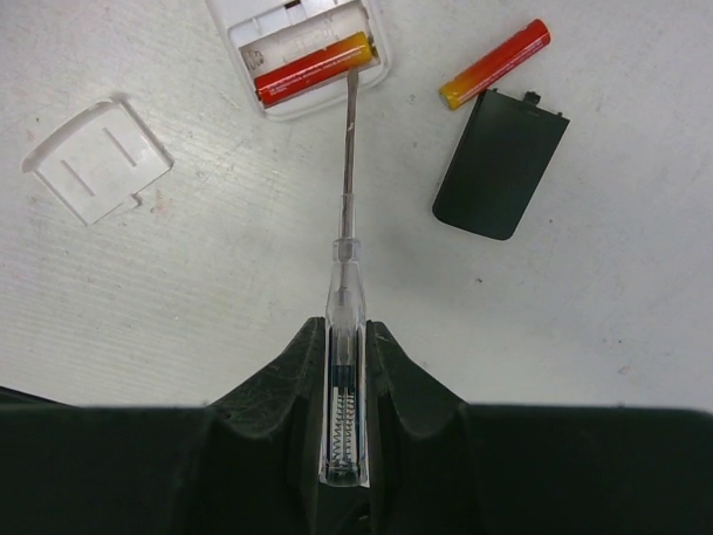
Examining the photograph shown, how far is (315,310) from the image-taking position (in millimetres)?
220

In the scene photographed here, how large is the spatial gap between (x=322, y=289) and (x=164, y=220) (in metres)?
0.076

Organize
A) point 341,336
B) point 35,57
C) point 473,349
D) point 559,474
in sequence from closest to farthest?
1. point 559,474
2. point 341,336
3. point 35,57
4. point 473,349

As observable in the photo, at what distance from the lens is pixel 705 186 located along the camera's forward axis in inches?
8.03

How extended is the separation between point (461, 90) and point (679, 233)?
0.128 metres

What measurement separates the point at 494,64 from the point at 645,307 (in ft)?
0.479

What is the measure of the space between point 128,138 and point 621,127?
200 mm

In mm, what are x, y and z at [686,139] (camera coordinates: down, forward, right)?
(-54, 194, 140)

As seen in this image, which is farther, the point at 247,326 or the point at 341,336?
the point at 247,326

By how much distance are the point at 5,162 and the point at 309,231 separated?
12.6 centimetres

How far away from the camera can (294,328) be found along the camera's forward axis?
0.224 m

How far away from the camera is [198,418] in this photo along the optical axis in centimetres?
3.3

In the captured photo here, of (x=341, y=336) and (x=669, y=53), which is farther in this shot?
(x=669, y=53)

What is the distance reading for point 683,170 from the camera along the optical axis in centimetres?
20.0

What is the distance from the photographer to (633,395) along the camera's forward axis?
0.254 metres

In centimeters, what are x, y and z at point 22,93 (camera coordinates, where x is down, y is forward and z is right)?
(-6.6, 17.3, -12.7)

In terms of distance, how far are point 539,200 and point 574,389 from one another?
11.4 cm

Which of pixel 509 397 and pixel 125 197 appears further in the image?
pixel 509 397

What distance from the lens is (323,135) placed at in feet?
0.609

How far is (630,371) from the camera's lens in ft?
0.810

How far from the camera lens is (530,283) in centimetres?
22.0

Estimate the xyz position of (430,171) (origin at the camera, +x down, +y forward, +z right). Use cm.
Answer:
(-4.0, 19.4, 3.1)

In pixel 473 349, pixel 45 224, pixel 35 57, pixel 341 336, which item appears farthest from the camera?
pixel 473 349
